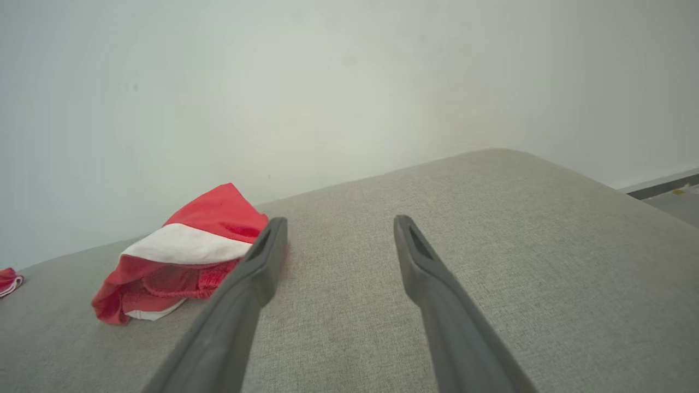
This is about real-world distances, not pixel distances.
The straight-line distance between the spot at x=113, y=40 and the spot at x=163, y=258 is 54.1 cm.
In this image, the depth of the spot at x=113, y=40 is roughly 47.3 cm.
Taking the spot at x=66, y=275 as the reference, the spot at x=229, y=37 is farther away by 11.1 cm.
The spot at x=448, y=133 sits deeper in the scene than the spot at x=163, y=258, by 40.0 cm.
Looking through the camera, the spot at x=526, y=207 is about 29.6 cm away.
